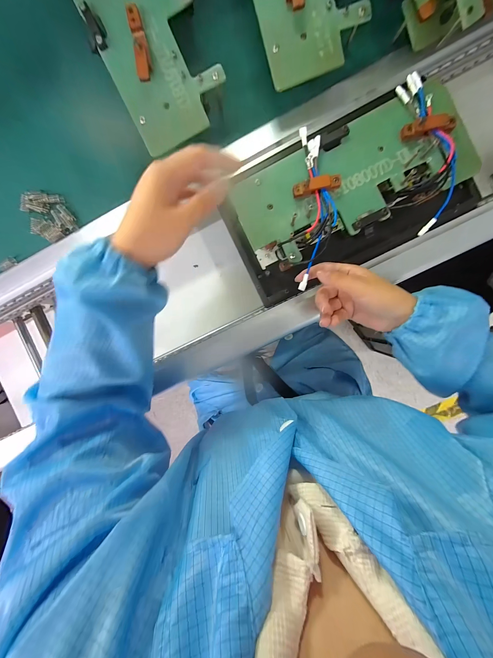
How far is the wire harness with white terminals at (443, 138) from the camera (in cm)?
26.9
